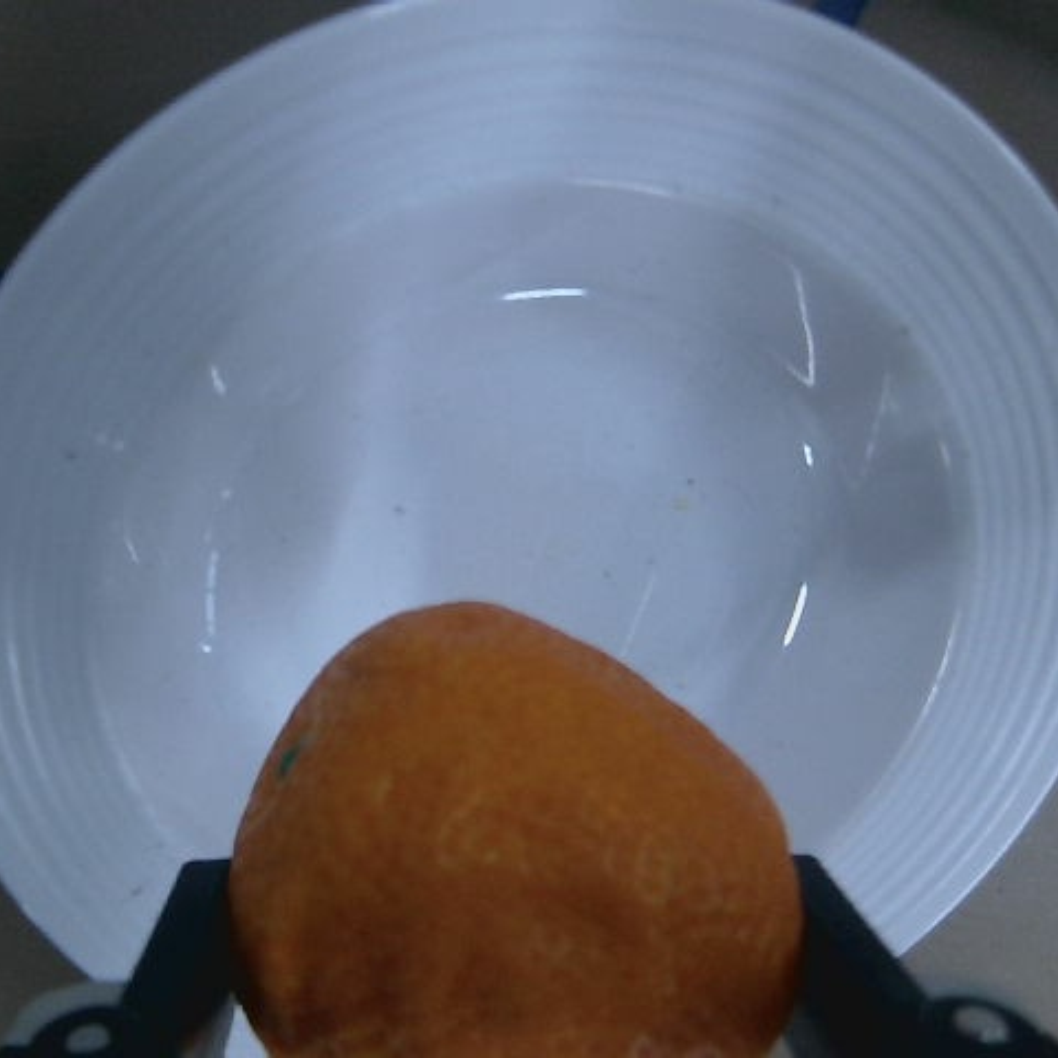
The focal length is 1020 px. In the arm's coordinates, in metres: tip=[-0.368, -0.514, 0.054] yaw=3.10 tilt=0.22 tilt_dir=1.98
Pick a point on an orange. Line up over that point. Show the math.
Orange: pixel (505, 858)
Going straight down, the gripper lands at: (444, 720)
Gap right in the picture ≈ -0.003 m
Gap up in the picture ≈ 0.028 m, after correcting for the viewing angle (in raw pixels, the point is below the landing spot)
Picture right, in the arm's axes = (cos(yaw), sin(yaw)) = (cos(3.10), sin(3.10)) = (-0.999, 0.042)
Picture up, in the arm's axes = (-sin(yaw), cos(yaw)) = (-0.042, -0.999)
Move = gap right × picture right + gap up × picture up = -0.003 × (-0.999, 0.042) + 0.028 × (-0.042, -0.999) = (0.002, -0.028) m
New position = tip + move = (-0.368, -0.514) + (0.002, -0.028) = (-0.366, -0.542) m
Length of the move = √(0.002² + (-0.028)²) = 0.028 m
Lined up already (within 0.02 m)? 0.028 ≥ 0.02, so no
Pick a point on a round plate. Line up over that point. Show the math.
Round plate: pixel (649, 325)
Going straight down, the gripper lands at: (444, 720)
Gap right in the picture ≈ 0.037 m
Gap up in the picture ≈ 0.083 m
Picture right, in the arm's axes = (cos(yaw), sin(yaw)) = (cos(3.10), sin(3.10)) = (-0.999, 0.042)
Picture up, in the arm's axes = (-sin(yaw), cos(yaw)) = (-0.042, -0.999)
Move = gap right × picture right + gap up × picture up = 0.037 × (-0.999, 0.042) + 0.083 × (-0.042, -0.999) = (-0.040, -0.081) m
New position = tip + move = (-0.368, -0.514) + (-0.040, -0.081) = (-0.408, -0.595) m
Length of the move = √((-0.040)² + (-0.081)²) = 0.090 m
Lined up already (within 0.02 m)? 0.090 ≥ 0.02, so no
